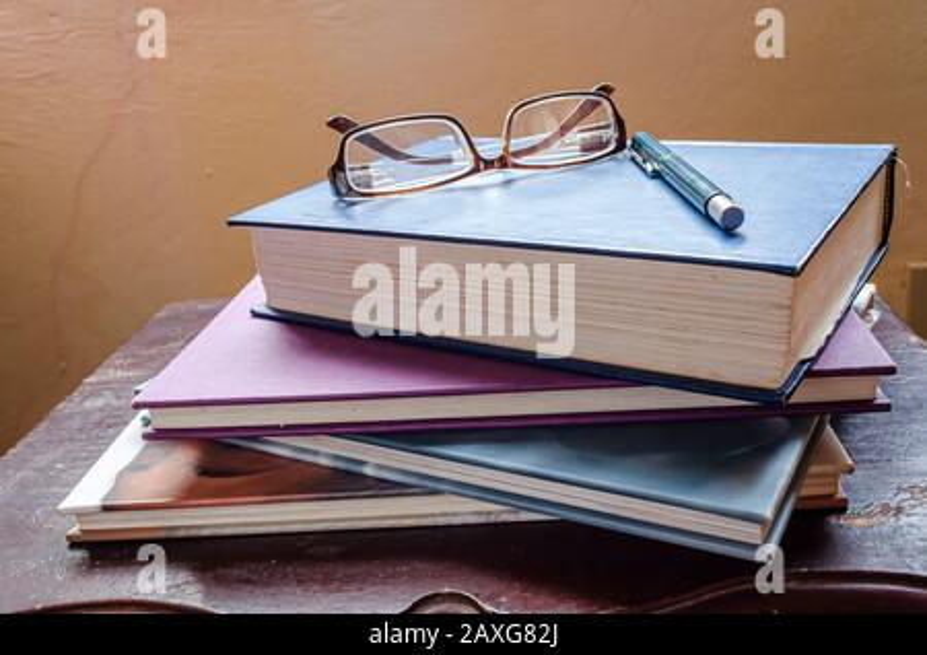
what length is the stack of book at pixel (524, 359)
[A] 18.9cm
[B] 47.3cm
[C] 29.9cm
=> C
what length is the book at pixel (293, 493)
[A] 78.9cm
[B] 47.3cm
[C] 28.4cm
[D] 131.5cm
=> C
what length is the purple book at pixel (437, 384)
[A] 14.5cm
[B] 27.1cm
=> B
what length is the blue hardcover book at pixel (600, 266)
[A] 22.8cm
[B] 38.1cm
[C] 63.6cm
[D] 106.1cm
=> A
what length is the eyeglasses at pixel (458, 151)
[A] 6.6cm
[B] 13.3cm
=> B
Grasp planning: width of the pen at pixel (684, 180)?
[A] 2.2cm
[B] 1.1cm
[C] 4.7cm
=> B
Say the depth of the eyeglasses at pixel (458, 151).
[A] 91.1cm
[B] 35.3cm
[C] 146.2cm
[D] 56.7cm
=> D
